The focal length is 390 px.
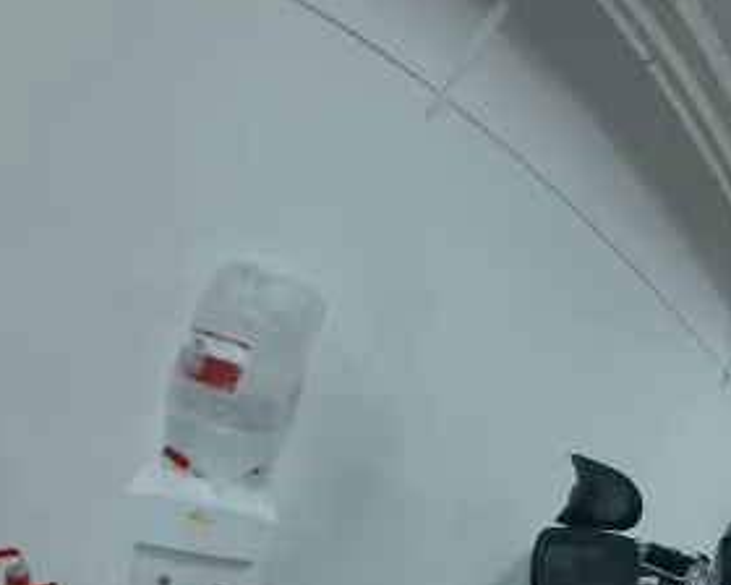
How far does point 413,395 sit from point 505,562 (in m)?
0.771

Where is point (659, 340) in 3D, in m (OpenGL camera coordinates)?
(1.449, -0.165, -1.623)

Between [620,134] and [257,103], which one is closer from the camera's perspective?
[257,103]

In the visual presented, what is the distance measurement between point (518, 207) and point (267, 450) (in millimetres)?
1154

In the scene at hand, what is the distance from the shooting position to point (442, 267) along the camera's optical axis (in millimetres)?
1292

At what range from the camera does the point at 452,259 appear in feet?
4.284

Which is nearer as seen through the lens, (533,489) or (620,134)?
(533,489)

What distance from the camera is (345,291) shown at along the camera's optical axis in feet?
3.895

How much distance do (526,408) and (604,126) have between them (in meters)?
1.378

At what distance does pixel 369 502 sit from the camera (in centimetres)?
110.2

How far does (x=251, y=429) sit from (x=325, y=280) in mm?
480

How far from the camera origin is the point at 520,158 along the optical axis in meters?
1.455

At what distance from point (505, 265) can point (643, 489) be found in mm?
1378

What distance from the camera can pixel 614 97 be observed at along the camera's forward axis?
1.699 metres

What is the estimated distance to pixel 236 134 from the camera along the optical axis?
3.770ft

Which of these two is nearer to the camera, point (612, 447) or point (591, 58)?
point (612, 447)

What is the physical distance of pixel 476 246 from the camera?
4.403 ft

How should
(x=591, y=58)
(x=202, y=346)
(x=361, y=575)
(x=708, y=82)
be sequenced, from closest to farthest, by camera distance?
(x=202, y=346), (x=361, y=575), (x=708, y=82), (x=591, y=58)

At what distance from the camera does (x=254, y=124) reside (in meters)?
1.167

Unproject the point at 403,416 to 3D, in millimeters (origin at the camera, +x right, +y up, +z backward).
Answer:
(102, -370, -1177)

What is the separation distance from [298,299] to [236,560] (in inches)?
21.67

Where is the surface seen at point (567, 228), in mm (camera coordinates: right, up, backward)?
(781, 299, -1496)

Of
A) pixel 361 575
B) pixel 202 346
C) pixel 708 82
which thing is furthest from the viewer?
pixel 708 82
